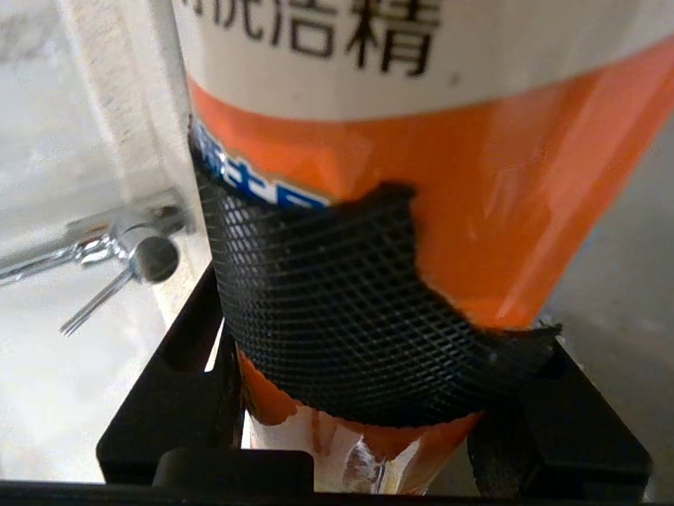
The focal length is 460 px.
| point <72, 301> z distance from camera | 47 cm. |
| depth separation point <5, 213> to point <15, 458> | 10 cm. |
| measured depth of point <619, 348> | 37 cm. |
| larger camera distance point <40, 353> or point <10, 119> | Point <40, 353>. |
